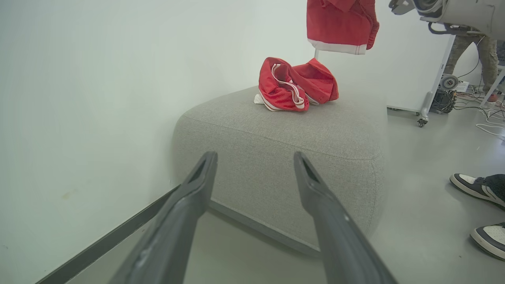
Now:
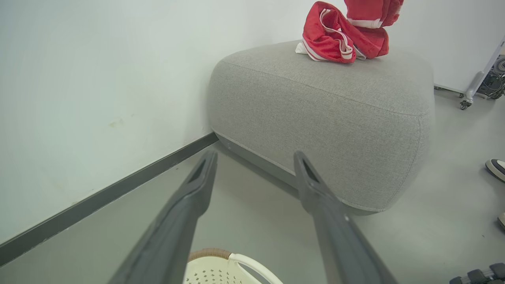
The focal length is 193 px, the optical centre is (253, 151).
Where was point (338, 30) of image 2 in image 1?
[290, 82]
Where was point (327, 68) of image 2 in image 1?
[283, 117]
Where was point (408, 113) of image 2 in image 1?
[361, 158]
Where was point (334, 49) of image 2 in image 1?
[288, 99]
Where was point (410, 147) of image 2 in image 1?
[369, 191]
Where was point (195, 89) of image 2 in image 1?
[160, 143]
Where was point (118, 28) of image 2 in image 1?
[70, 99]
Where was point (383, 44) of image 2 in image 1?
[333, 90]
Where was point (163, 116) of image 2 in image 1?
[126, 176]
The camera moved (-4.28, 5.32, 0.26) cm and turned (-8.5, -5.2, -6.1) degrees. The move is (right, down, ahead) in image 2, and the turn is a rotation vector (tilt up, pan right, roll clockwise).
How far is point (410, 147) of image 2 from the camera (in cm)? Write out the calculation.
In image 1: (369, 191)
Lens distortion: small
Without the rotation = (369, 191) rotated by (8.5, 5.2, 6.1) degrees = (387, 177)
Parallax in y = 177 - 147 = 30 px
Pixels from centre = 177 - 151 = 26 px
Depth = (focal length * move down - pixels from centre * move ahead) / parallax = (193 * 5.32 - 26 * 0.26) / 30 = (1026.76 - 6.76) / 30 = 1020 / 30 = 34.0 cm
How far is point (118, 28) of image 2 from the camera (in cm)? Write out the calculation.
In image 1: (70, 99)
Lens distortion: too large to triangulate
Estimated depth ≈ 37.7 cm
